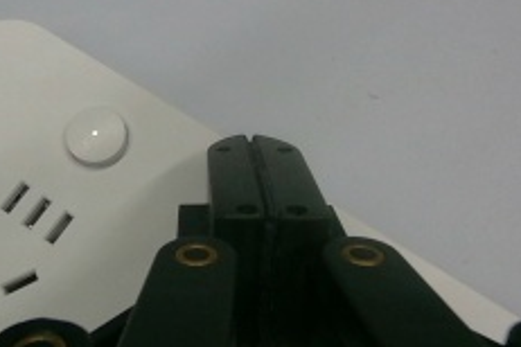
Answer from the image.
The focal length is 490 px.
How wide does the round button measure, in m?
0.015
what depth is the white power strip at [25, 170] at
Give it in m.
0.113
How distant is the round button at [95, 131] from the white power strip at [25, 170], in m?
0.018
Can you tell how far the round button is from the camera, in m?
0.114
